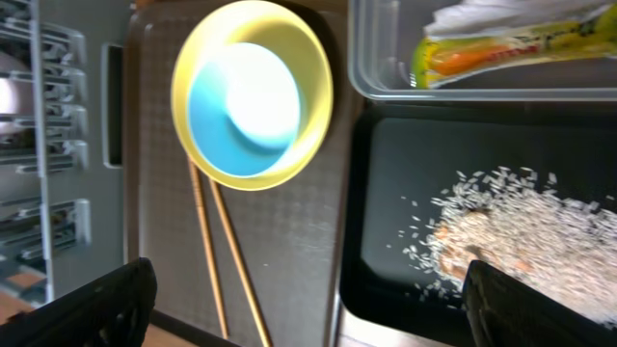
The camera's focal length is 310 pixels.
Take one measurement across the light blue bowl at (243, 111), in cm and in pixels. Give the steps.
Actual span ≈ 12.1 cm
Edge pixels: (244, 43), (244, 176)
Span in pixels = 176 - 43 = 133 px
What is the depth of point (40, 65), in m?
0.311
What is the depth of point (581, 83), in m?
0.223
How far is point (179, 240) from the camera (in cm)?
39.4
